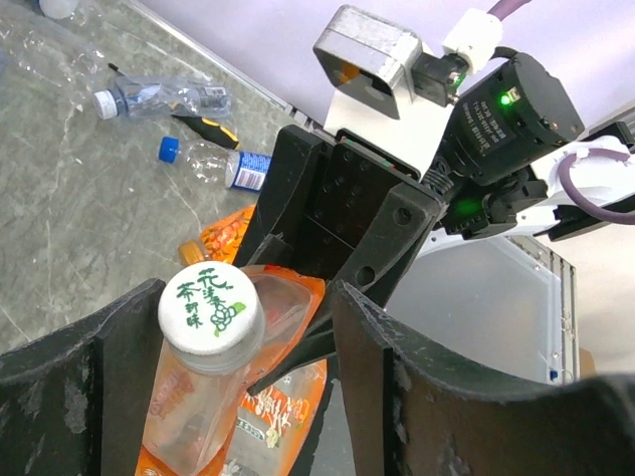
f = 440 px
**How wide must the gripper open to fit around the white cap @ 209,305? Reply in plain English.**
I'd say 2.9 centimetres.

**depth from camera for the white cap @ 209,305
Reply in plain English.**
It's roughly 12.9 centimetres from the lens.

